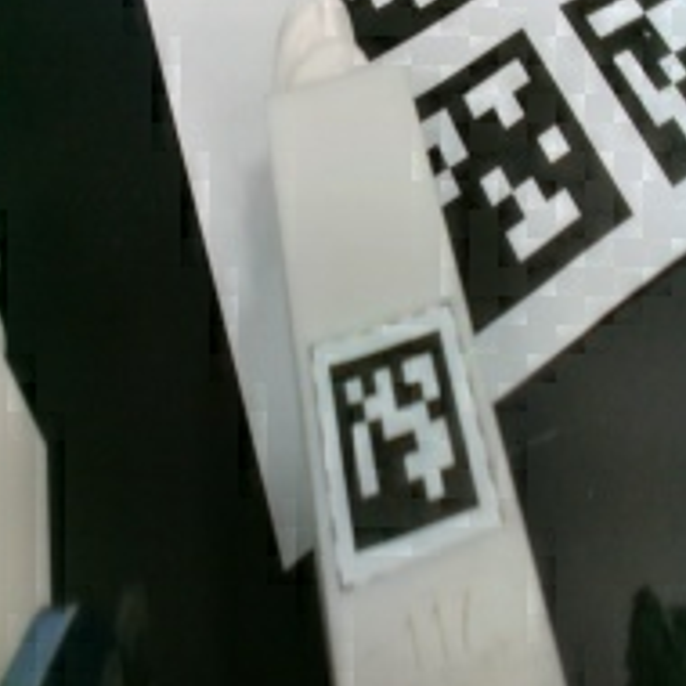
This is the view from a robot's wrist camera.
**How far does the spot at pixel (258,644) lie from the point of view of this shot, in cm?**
Roughly 11 centimeters.

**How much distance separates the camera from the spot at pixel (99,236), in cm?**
Roughly 15 centimeters from the viewpoint.

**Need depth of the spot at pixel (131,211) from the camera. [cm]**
Around 15 centimeters.

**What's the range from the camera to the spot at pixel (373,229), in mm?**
It's 112 millimeters away.

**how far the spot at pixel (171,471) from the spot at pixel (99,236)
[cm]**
I'd say 5 centimeters.

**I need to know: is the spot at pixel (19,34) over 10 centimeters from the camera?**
yep

